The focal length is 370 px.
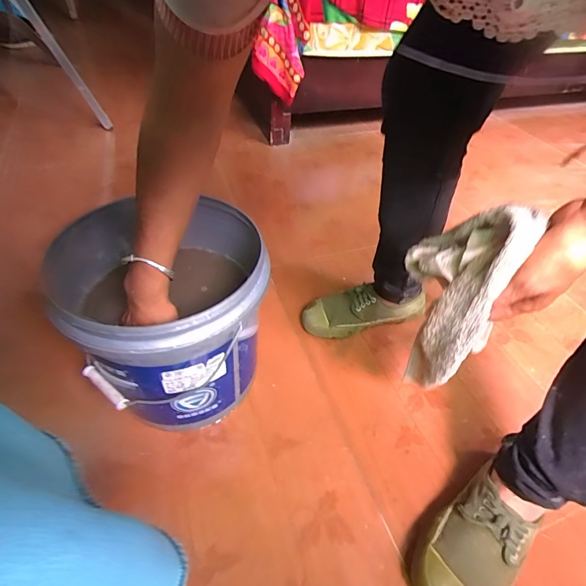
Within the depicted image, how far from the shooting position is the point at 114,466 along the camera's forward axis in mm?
513

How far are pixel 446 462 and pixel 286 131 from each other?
3.634 ft

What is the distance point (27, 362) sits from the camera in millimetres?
616

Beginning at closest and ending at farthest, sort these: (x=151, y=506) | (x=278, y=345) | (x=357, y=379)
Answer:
(x=151, y=506), (x=357, y=379), (x=278, y=345)

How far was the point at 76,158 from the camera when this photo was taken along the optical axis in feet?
4.549

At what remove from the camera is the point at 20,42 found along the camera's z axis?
1.851 metres

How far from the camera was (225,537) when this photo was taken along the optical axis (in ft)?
1.567

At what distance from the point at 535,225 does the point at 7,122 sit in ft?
5.757

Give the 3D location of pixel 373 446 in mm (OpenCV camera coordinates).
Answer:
(123, 235, 572)

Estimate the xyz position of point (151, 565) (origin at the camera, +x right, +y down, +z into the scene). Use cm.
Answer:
(-10.0, 19.3, 26.6)

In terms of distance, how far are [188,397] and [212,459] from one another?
116 millimetres

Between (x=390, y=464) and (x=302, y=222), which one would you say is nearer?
(x=390, y=464)

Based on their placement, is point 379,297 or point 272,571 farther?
point 379,297

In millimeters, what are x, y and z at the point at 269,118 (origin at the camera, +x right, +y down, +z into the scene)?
(-77, -563, 1206)

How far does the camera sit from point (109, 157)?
1503 millimetres

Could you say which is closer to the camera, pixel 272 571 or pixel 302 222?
pixel 272 571

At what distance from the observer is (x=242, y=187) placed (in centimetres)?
115.4

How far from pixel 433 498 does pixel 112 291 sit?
544 mm

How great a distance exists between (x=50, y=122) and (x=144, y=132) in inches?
57.32

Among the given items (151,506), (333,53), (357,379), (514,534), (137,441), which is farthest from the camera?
(333,53)

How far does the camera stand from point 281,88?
112.3cm

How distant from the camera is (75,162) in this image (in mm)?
1365

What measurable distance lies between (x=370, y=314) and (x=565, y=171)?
106.3 centimetres
